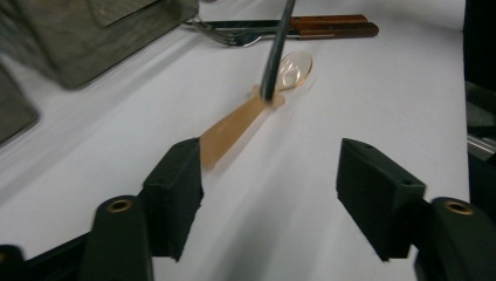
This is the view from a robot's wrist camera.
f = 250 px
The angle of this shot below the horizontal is 53 degrees.
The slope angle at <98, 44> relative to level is 88 degrees.
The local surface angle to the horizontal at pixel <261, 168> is 0 degrees.
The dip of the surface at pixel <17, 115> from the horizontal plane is 90 degrees.
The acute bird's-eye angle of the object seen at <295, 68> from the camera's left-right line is 58 degrees.
